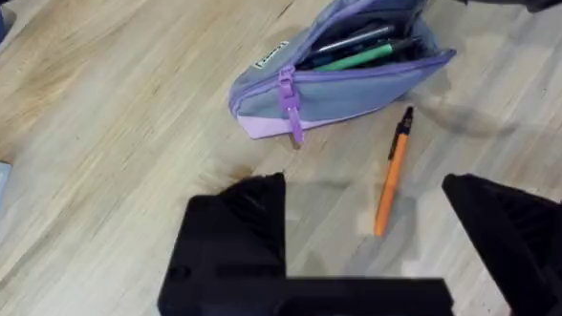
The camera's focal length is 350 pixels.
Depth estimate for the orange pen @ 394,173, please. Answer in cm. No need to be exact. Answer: 37 cm.
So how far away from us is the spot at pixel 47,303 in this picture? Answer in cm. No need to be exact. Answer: 36 cm.
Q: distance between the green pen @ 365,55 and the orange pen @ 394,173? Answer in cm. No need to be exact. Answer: 13 cm.
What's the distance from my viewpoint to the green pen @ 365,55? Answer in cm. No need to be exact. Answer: 35 cm.
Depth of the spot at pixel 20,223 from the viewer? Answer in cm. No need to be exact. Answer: 37 cm.
